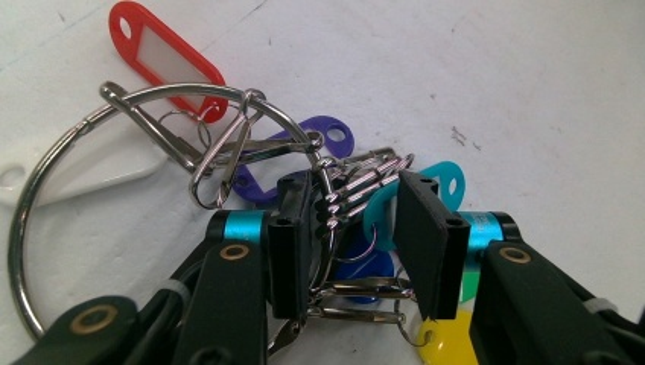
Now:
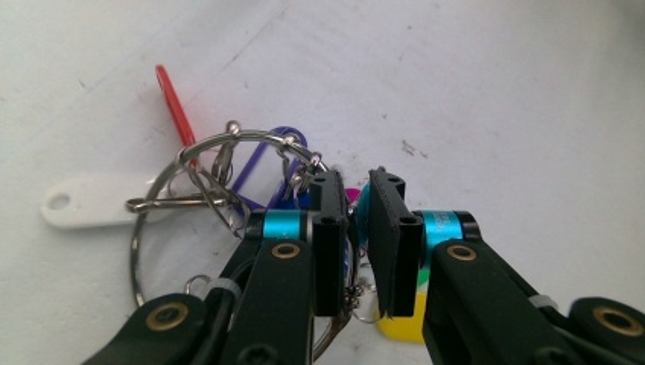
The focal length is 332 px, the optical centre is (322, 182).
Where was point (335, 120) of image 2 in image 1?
[375, 95]
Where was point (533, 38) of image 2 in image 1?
[601, 24]
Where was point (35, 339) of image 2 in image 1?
out of view
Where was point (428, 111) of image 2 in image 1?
[483, 95]
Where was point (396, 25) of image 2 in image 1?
out of view
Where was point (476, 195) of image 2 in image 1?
[535, 200]
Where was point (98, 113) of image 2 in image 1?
[79, 56]
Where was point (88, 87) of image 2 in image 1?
[70, 22]
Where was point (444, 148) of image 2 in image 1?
[500, 140]
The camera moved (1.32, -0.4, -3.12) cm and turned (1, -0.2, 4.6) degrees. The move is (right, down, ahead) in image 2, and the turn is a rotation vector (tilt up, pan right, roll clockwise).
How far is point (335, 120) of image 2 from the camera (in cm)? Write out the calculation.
Match in image 1: (375, 95)
Lens distortion: small
With the camera's turn undone = (375, 95) rotated by (-1, 0.2, -4.6) degrees = (369, 97)
Shift in x = 369 - 335 = 34 px
Pixels from centre = 369 - 322 = 47 px
Depth = (focal length × move right - pixels from centre × move ahead) / shift = (332 × 1.32 - 47 × (-3.12)) / 34 = (438.24 - (-146.64)) / 34 = 584.88 / 34 = 17.2 cm
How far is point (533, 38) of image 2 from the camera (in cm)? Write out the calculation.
Match in image 1: (601, 24)
Lens distortion: small
With the camera's turn undone = (601, 24) rotated by (-1, 0.2, -4.6) degrees = (587, 9)
Shift in x = 587 - 533 = 54 px
Pixels from centre = 587 - 322 = 265 px
Depth = (focal length × move right - pixels from centre × move ahead) / shift = (332 × 1.32 - 265 × (-3.12)) / 54 = (438.24 - (-826.8)) / 54 = 1265.04 / 54 = 23.4 cm
